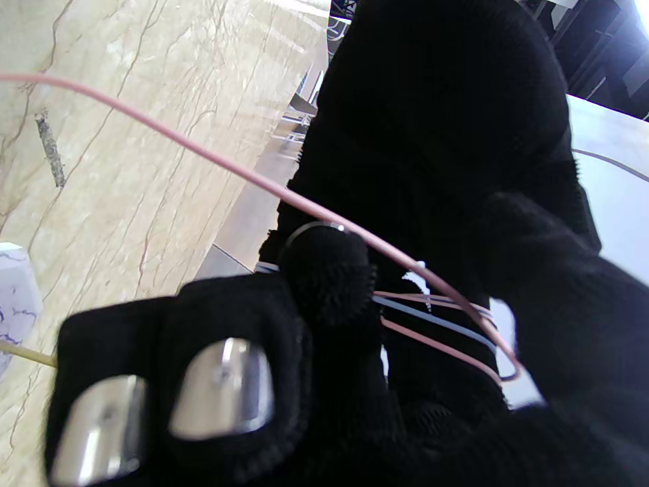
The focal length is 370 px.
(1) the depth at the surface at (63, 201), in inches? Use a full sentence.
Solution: From the lens, the surface at (63, 201) is about 10 in away.
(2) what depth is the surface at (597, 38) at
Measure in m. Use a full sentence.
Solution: The camera is separated from the surface at (597, 38) by 3.47 m.
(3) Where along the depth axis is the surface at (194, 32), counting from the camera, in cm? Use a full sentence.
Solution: The surface at (194, 32) appears at a camera distance of 34 cm.
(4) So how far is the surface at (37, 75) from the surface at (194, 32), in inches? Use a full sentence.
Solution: Taking depth into account, the surface at (37, 75) and the surface at (194, 32) are 7 in apart.
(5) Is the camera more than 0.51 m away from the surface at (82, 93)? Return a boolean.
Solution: false
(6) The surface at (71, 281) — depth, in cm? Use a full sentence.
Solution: In this image, the depth of the surface at (71, 281) is roughly 28 cm.
